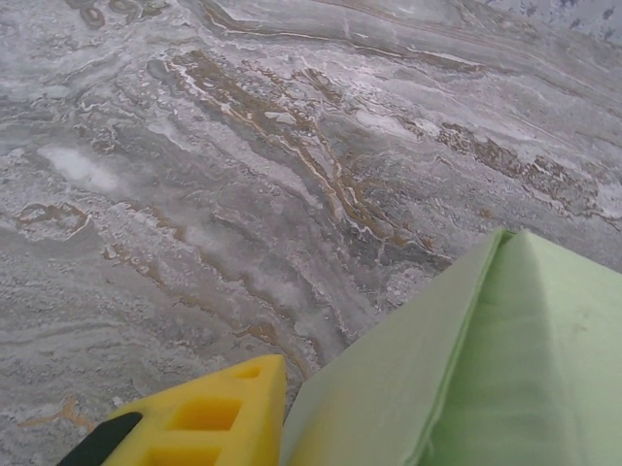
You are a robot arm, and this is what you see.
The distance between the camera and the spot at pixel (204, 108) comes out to 18.9 centimeters.
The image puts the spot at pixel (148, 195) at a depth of 15.5 centimeters.
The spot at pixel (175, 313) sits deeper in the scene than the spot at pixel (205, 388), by 6.3 centimeters.
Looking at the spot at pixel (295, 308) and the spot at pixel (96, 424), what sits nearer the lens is the spot at pixel (96, 424).
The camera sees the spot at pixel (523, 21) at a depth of 37.2 centimeters.
